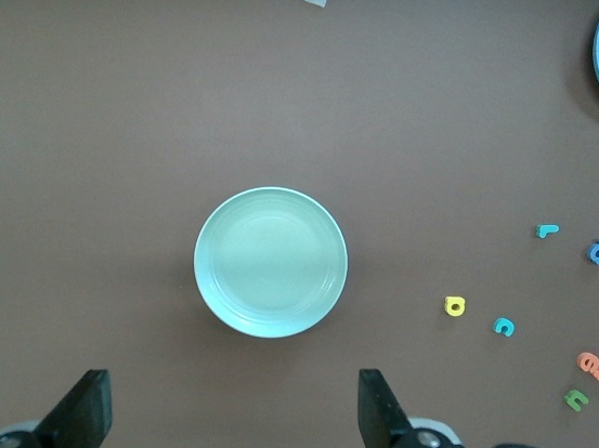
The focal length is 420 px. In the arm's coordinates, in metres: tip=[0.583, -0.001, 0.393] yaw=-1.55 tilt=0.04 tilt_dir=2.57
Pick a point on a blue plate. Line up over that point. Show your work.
Blue plate: at (270, 253)
Where the gripper would land: (261, 230)
Gap right in the image ≈ 0.010 m
Gap up in the image ≈ -0.031 m
Image right, in the arm's axes = (cos(yaw), sin(yaw)) = (cos(-1.55), sin(-1.55)) = (0.021, -1.000)
Image up, in the arm's axes = (-sin(yaw), cos(yaw)) = (1.000, 0.021)
Move = gap right · image right + gap up · image up = 0.010 · (0.021, -1.000) + (-0.031) · (1.000, 0.021) = (-0.031, -0.011) m
New position = tip + move = (0.583, -0.001) + (-0.031, -0.011) = (0.552, -0.012) m
Length of the move = √((-0.031)² + (-0.011)²) = 0.033 m
Already lined up (within 0.02 m)? 0.033 ≥ 0.02, so no
